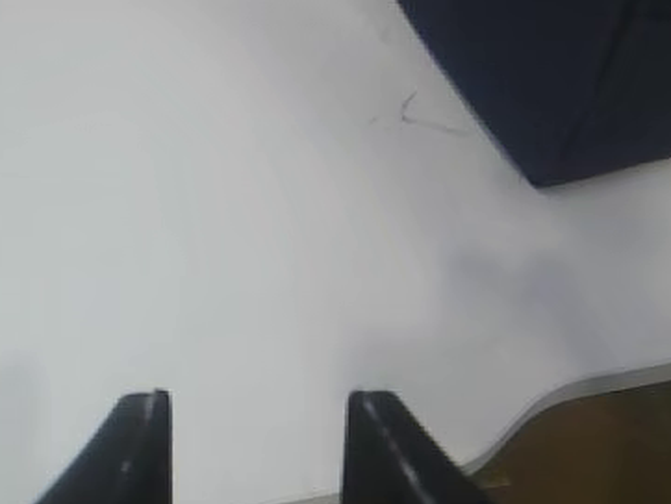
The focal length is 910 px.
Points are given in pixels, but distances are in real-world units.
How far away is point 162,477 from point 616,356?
29.7cm

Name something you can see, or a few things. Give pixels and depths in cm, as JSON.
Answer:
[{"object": "curved cut-out", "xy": [534, 406], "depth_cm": 36.5}]

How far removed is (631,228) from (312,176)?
139 mm

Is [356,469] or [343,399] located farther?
[343,399]

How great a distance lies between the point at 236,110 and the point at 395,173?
0.086 m

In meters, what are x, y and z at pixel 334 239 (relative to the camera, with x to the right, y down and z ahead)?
(0.000, -0.005, 0.403)

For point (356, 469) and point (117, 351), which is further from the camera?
point (117, 351)

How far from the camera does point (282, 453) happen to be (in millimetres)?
348

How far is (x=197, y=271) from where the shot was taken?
1.286 feet

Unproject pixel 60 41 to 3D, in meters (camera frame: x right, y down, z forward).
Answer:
(-0.146, -0.112, 0.471)

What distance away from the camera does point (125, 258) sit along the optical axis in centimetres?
39.5

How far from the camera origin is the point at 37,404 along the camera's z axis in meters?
0.355

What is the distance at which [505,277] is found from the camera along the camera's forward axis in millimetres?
394

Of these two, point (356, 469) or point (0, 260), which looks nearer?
point (356, 469)

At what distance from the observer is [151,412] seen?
4.21 inches

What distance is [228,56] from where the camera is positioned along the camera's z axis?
0.466 meters

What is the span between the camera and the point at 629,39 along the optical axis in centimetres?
33.6

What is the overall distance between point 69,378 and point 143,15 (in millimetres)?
216
